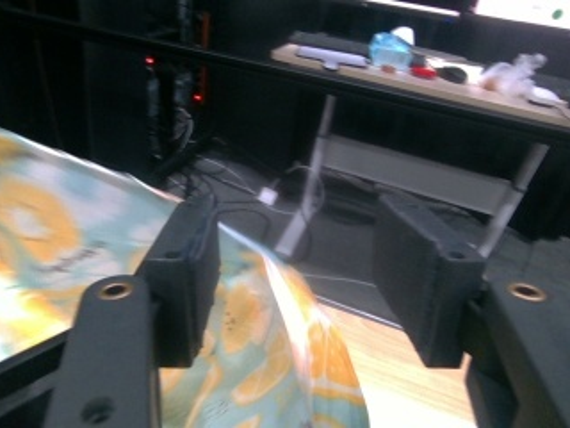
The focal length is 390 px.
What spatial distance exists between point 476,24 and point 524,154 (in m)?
0.508

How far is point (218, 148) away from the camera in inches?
82.47

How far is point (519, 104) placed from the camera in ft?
3.282

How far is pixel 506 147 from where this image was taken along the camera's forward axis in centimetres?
147.8

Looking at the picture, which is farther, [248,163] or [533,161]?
[248,163]

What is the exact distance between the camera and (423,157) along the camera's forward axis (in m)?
1.589

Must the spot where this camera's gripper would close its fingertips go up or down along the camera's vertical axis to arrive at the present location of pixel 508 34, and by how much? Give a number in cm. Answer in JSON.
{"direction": "up", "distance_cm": 58.1}

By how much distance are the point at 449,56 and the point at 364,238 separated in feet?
2.537

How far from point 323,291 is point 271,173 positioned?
70.6cm

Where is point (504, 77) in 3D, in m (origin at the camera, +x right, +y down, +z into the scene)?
(0.592, -0.368, 1.068)

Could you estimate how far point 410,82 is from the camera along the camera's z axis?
1019 mm

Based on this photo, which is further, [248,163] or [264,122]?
[248,163]

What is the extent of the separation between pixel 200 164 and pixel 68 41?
0.890 m

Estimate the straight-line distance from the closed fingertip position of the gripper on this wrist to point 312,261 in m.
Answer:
1.431

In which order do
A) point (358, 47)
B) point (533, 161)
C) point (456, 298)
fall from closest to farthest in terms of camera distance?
1. point (456, 298)
2. point (358, 47)
3. point (533, 161)

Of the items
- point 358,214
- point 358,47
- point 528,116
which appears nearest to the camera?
point 528,116

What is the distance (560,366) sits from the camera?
5.5 cm

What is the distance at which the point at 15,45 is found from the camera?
3.861 feet

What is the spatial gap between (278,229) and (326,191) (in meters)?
0.442

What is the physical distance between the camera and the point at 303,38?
49.39 inches

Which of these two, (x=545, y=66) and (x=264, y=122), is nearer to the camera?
(x=545, y=66)

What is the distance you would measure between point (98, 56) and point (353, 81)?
2.860 feet

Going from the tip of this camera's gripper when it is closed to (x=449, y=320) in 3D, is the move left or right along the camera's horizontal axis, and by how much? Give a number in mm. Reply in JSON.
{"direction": "right", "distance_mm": 29}

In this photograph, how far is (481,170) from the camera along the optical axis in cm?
154.9

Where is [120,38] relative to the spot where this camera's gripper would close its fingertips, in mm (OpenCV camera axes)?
(-465, -498, 944)

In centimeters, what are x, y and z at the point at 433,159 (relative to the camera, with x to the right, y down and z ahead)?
(59.5, -21.8, 158.2)

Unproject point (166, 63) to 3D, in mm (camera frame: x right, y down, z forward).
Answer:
(-531, -674, 1704)
